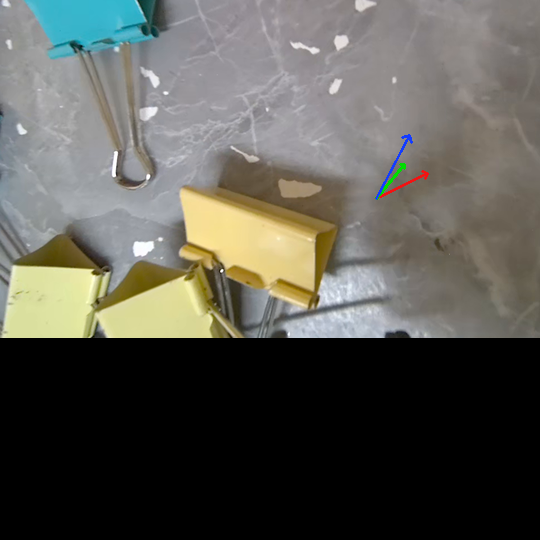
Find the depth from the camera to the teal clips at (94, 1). The teal clips at (94, 1) appear at a camera distance of 146 millimetres.
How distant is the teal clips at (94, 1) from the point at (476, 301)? Measured in 3D, the distance from the point at (476, 301) to the teal clips at (94, 1) is 163 millimetres.
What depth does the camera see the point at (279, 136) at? Along the camera's viewing axis, the point at (279, 136) is 134 millimetres out.
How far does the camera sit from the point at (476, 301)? The estimated depth of the point at (476, 301) from the camera is 110 millimetres.
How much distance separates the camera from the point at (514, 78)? Seen from the camera, the point at (514, 78) lies at a depth of 94 millimetres.
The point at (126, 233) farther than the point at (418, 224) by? The camera's distance to the point at (126, 233) is greater than its distance to the point at (418, 224) by 65 millimetres.
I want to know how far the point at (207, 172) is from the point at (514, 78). The 3D distance between the point at (207, 172) and the point at (514, 78) comes to 111 millimetres.
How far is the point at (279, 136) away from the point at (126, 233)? Measured in 3D, the distance from the point at (279, 136) to the point at (126, 233) is 87 millimetres.
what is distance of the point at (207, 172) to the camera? The picture puts the point at (207, 172) at a depth of 153 millimetres.
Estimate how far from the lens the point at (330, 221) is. The camera is separated from the point at (330, 221) by 130 millimetres.
